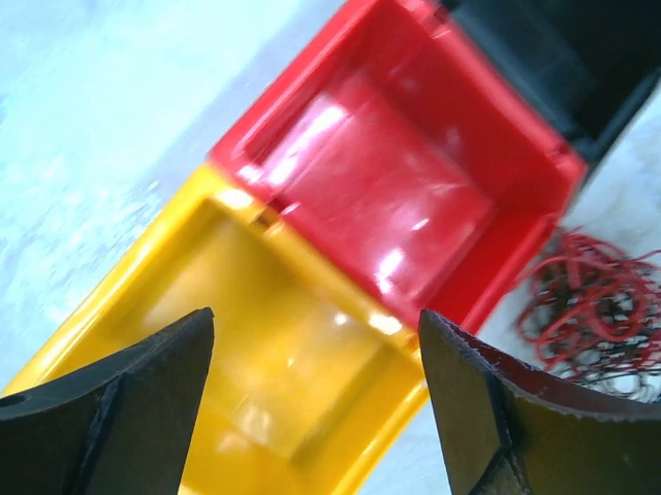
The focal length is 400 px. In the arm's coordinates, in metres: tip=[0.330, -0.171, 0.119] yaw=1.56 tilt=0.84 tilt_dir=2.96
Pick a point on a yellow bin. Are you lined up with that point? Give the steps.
Yellow bin: pixel (315, 386)
Where the gripper would land, going straight down: (290, 287)
Error right in the image ≈ 0.017 m
Error up in the image ≈ -0.064 m
Image right, in the arm's axes = (cos(yaw), sin(yaw)) = (cos(1.56), sin(1.56)) = (0.011, 1.000)
Image up, in the arm's axes = (-sin(yaw), cos(yaw)) = (-1.000, 0.011)
Move = error right * image right + error up * image up = 0.017 * (0.011, 1.000) + (-0.064) * (-1.000, 0.011) = (0.064, 0.016) m
Target = tip + move = (0.330, -0.171) + (0.064, 0.016) = (0.394, -0.155) m
Distance to move = sqrt(0.064^2 + 0.016^2) = 0.066 m
Lined up (within 0.02 m)? 0.066 >= 0.02, so no
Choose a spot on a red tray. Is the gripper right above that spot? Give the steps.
Red tray: pixel (388, 144)
Where the gripper would land, going straight down: (290, 287)
Error right in the image ≈ 0.063 m
Error up in the image ≈ 0.092 m
Image right, in the arm's axes = (cos(yaw), sin(yaw)) = (cos(1.56), sin(1.56)) = (0.011, 1.000)
Image up, in the arm's axes = (-sin(yaw), cos(yaw)) = (-1.000, 0.011)
Move = error right * image right + error up * image up = 0.063 * (0.011, 1.000) + 0.092 * (-1.000, 0.011) = (-0.091, 0.064) m
Target = tip + move = (0.330, -0.171) + (-0.091, 0.064) = (0.239, -0.107) m
Distance to move = sqrt((-0.091)^2 + 0.064^2) = 0.111 m
Lined up (within 0.02 m)? 0.111 >= 0.02, so no
